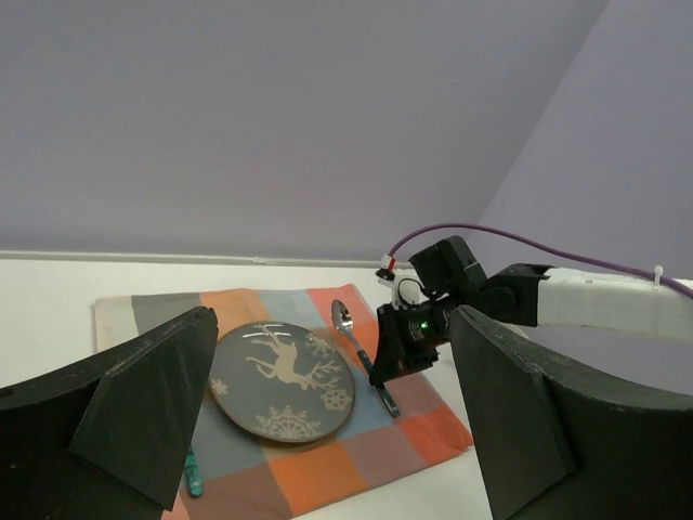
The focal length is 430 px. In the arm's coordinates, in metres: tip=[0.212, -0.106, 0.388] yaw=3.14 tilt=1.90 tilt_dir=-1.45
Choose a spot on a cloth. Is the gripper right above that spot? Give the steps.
Cloth: pixel (256, 477)
Going straight down, the gripper lands: below the image
Gap right in the image ≈ 0.029 m
Gap up in the image ≈ 0.171 m
Image right, in the arm's axes = (cos(yaw), sin(yaw)) = (cos(3.14), sin(3.14)) = (-1.000, 0.002)
Image up, in the arm's axes = (-sin(yaw), cos(yaw)) = (-0.002, -1.000)
Move = gap right · image right + gap up · image up = 0.029 · (-1.000, 0.002) + 0.171 · (-0.002, -1.000) = (-0.029, -0.171) m
Goal = tip + move = (0.212, -0.106) + (-0.029, -0.171) = (0.183, -0.277) m
Distance to move = √((-0.029)² + (-0.171)²) = 0.173 m
Lined up (within 0.02 m)? 0.173 ≥ 0.02, so no
